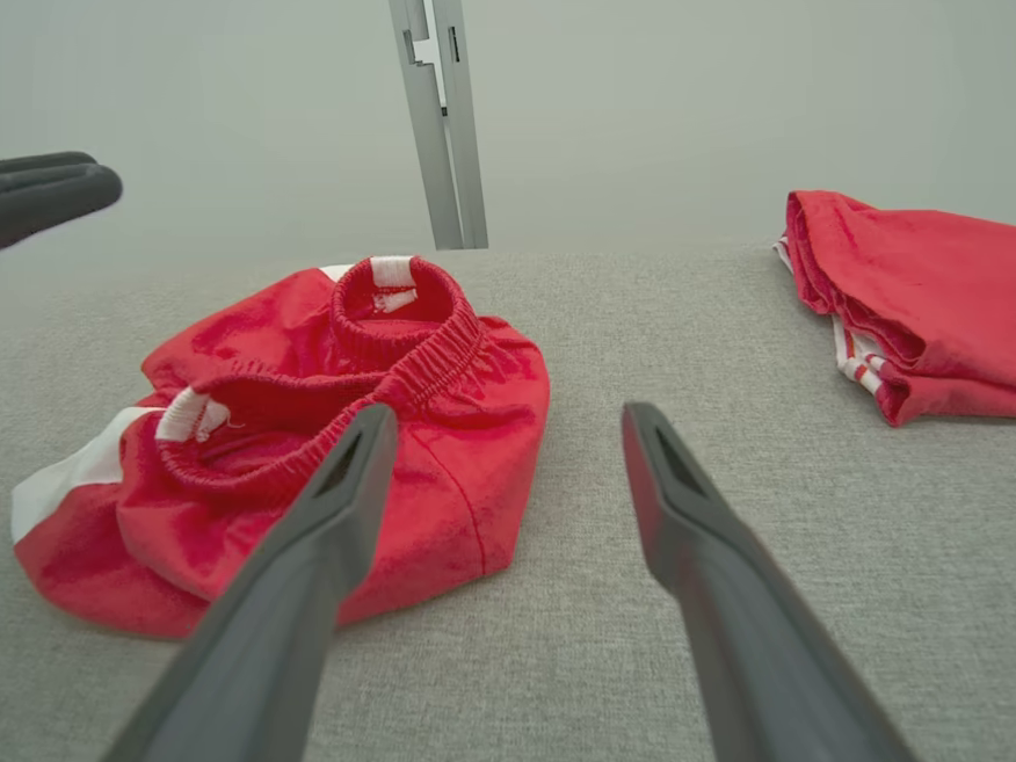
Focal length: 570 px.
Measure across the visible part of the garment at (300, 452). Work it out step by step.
Real span ≈ 21.1 cm
Opposite edges: (13, 530), (549, 386)
Span in pixels = √((549 − 13)² + (530 − 386)²) = 555 px
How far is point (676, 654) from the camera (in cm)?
17.7
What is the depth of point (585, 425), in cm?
25.8
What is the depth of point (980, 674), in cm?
16.1
